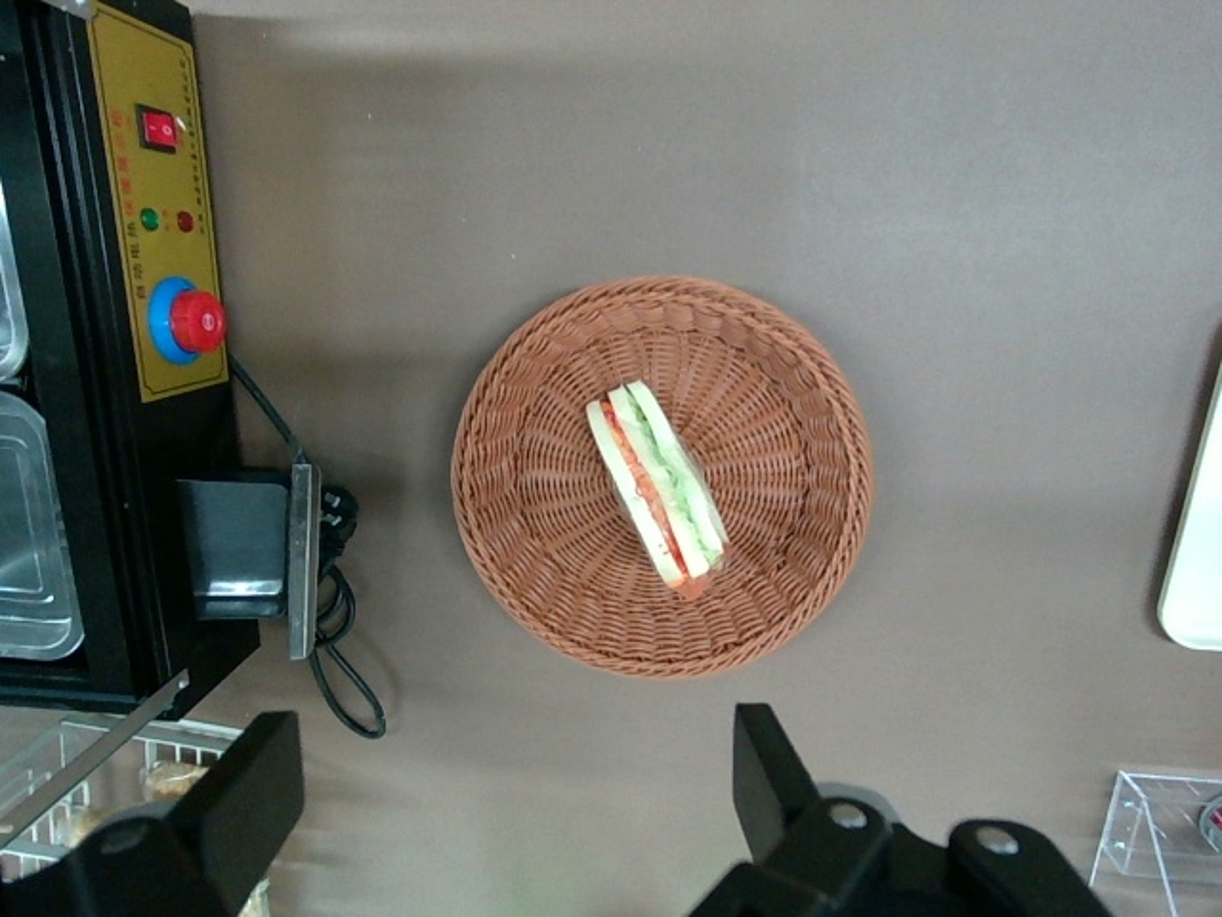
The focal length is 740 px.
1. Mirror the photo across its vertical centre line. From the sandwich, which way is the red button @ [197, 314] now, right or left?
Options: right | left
right
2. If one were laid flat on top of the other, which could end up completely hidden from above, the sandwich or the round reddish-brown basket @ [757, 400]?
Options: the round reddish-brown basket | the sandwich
the sandwich
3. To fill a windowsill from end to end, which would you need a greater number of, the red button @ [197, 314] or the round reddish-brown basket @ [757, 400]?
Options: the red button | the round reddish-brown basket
the red button
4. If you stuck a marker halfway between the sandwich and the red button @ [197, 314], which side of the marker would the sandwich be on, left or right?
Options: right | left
right
